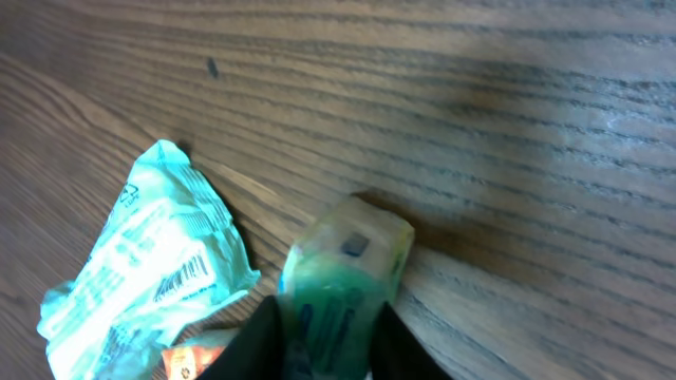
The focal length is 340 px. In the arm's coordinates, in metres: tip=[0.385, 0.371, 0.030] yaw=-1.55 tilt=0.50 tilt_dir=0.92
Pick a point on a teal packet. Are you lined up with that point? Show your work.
Teal packet: pixel (349, 253)
Spot straight below the gripper: (334, 314)
Offset right in the image ≈ 0.006 m
Offset up in the image ≈ 0.019 m
Image right, in the arm's axes = (cos(yaw), sin(yaw)) = (cos(-1.55), sin(-1.55)) = (0.021, -1.000)
Image up, in the arm's axes = (-sin(yaw), cos(yaw)) = (1.000, 0.021)
Move = offset right × image right + offset up × image up = 0.006 × (0.021, -1.000) + 0.019 × (1.000, 0.021) = (0.019, -0.006) m
New position = tip + move = (0.385, 0.371) + (0.019, -0.006) = (0.404, 0.365) m
Distance to move = √(0.019² + (-0.006)²) = 0.01992 m
Lined up (within 0.02 m)? 0.01992 < 0.02, so yes
